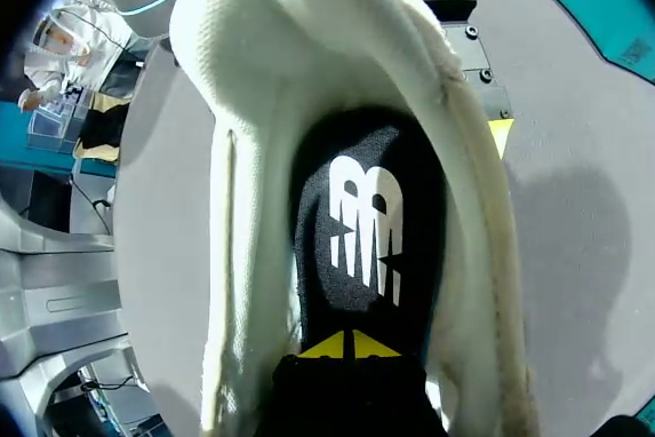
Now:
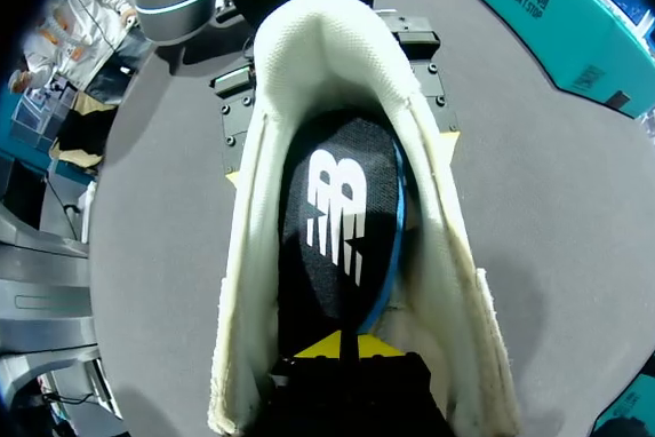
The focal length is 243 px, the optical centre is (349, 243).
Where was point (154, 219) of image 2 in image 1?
[174, 221]
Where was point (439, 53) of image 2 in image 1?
[476, 12]
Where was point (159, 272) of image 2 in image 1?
[183, 277]
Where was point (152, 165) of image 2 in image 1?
[166, 164]
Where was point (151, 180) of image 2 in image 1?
[166, 180]
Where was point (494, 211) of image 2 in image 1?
[547, 211]
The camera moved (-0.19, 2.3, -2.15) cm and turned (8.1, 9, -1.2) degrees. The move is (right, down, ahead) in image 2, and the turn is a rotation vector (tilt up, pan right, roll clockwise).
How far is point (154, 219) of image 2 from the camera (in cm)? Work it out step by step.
In image 1: (174, 221)
Lens distortion: too large to triangulate
Estimated depth ≈ 17.3 cm
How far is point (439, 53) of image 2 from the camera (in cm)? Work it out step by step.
In image 1: (476, 12)
Lens distortion: too large to triangulate
Estimated depth ≈ 17.1 cm
